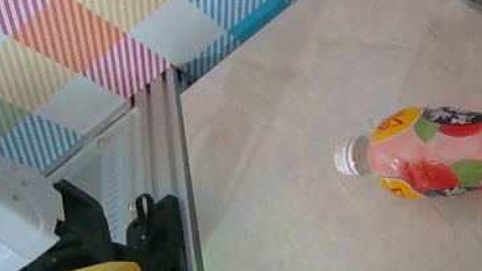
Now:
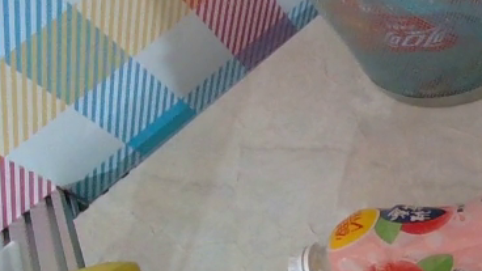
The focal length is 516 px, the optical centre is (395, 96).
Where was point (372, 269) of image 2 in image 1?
[406, 165]
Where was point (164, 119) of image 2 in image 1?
[261, 11]
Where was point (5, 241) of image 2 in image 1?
[132, 106]
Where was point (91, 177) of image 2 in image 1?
[198, 59]
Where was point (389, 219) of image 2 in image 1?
[430, 118]
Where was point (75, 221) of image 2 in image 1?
[181, 97]
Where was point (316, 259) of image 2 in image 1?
[360, 150]
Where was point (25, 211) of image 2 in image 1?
[147, 83]
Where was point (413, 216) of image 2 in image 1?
[454, 119]
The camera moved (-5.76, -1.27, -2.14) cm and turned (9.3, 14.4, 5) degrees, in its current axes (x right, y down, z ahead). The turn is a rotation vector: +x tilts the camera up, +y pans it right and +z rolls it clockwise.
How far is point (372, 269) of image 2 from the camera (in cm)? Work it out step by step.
Match in image 1: (406, 165)
Lens distortion: small
Without the rotation = (406, 165) rotated by (-9.3, -14.4, -5) degrees = (282, 261)
Parallax in x = 282 - 372 = -90 px
Pixels from centre = 282 - 395 = -113 px
Depth = (focal length × move right - pixels from centre × move ahead) / parallax = (516 × (-5.76) - (-113) × (-2.14)) / (-90) = (-2972.16 - 241.82) / (-90) = -3213.98 / (-90) = 35.7 cm
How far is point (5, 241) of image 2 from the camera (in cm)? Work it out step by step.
Match in image 1: (132, 106)
Lens distortion: too large to triangulate
Estimated depth ≈ 59.8 cm
